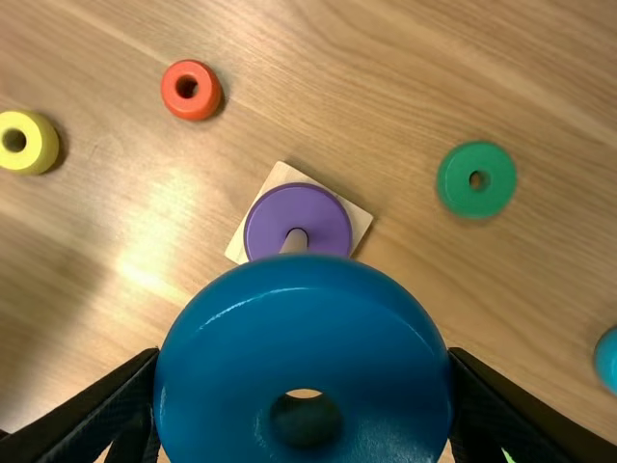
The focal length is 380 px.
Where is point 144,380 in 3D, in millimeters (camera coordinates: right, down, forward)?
(-33, 31, 78)

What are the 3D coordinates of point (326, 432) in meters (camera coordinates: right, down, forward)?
(0.006, 0.046, 0.087)

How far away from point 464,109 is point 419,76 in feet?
0.142

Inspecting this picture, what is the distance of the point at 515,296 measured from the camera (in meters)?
0.306

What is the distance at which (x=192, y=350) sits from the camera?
0.255 ft

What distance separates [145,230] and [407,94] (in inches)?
9.23

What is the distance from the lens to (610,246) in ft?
0.989

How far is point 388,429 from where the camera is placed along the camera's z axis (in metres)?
0.082

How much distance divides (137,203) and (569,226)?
0.349 meters

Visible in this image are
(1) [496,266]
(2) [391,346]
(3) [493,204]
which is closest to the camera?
(2) [391,346]

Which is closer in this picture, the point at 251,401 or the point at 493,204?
the point at 251,401

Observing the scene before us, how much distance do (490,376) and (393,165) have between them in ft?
0.782

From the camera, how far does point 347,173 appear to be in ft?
0.973

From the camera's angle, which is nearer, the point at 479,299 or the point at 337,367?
the point at 337,367

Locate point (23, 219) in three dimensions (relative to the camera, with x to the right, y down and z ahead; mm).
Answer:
(-228, -11, 302)

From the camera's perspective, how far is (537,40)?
28.4 centimetres

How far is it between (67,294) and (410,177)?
29.6 cm

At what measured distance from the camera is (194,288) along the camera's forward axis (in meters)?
0.307

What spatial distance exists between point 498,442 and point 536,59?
0.323 meters

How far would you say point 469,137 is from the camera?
0.960 ft

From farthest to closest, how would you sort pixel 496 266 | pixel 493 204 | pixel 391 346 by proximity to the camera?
pixel 496 266 > pixel 493 204 > pixel 391 346

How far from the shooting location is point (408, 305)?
82 millimetres

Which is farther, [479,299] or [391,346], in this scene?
[479,299]
